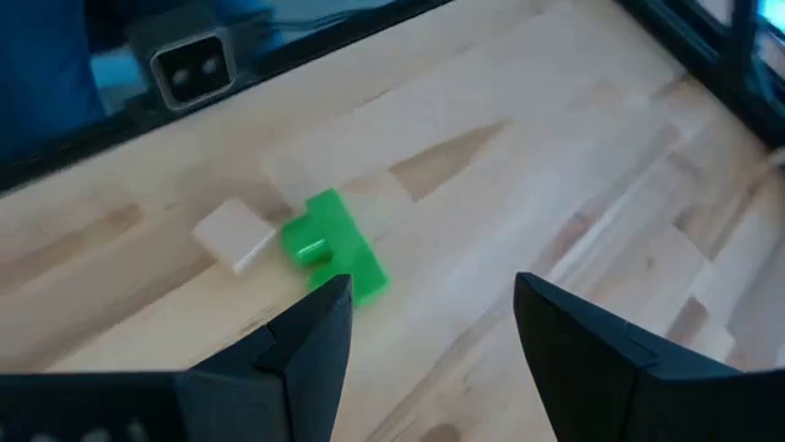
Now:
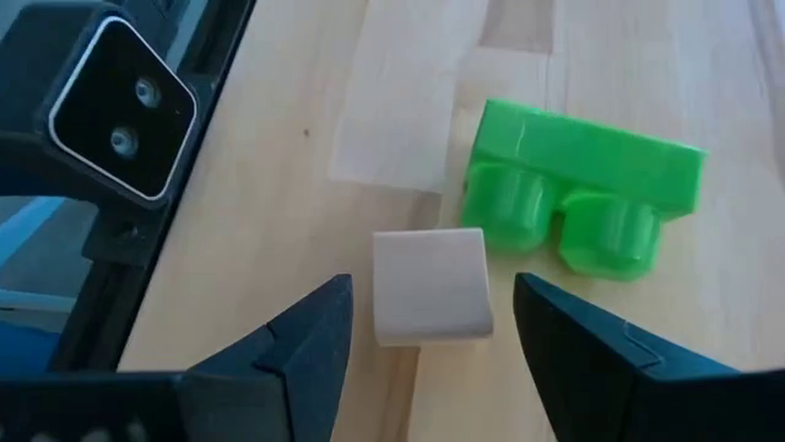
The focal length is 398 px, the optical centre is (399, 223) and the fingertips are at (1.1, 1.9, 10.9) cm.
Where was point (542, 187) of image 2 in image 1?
[321, 244]
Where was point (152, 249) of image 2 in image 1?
[151, 125]
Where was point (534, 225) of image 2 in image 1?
[300, 255]
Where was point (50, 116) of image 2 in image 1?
[157, 52]
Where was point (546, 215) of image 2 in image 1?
[314, 256]
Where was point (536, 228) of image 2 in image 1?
[301, 258]
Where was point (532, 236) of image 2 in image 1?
[297, 259]
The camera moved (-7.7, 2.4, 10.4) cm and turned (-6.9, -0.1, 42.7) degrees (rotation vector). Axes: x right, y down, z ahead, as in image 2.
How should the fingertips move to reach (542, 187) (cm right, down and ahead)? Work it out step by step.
In image 1: (321, 244)
Lens distortion: small
Corrected for the turn = (321, 244) rotated by (6.9, 0.1, -42.7) degrees = (340, 247)
Parallax in x = 340 - 542 = -202 px
Pixels from centre = 340 - 399 = -59 px
Depth = (focal length * move right - pixels from centre * move ahead) / parallax = (398 * (-7.7) - (-59) * 10.4) / (-202) = (-3064.6 - (-613.6)) / (-202) = -2451 / (-202) = 12.1 cm
Right of the camera = (x - centre x) * depth / focal length = (542 - 399) * 12.1 / 398 = 4.3 cm
Down from the camera = (y - centre y) * depth / focal length = (187 - 223) * 12.1 / 398 = -1.1 cm
From the fingertips = (right, down, depth) - fingertips = (4.3, -1.1, 12.1) - (1.1, 1.9, 10.9) = (3.2, -3.0, 1.2) cm
Between the fingers? no
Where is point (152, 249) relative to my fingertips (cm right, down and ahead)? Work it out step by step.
In image 1: (151, 125)
Lens distortion: small, but the shift is too small to rely on once the turn is undone
Depth: about 13.7 cm
Right of the camera = (x - centre x) * depth / focal length = (152 - 399) * 13.7 / 398 = -8.5 cm
Down from the camera = (y - centre y) * depth / focal length = (249 - 223) * 13.7 / 398 = 0.9 cm
From the fingertips = (right, down, depth) - fingertips = (-8.5, 0.9, 13.7) - (1.1, 1.9, 10.9) = (-9.6, -1.0, 2.8) cm
Between the fingers? no
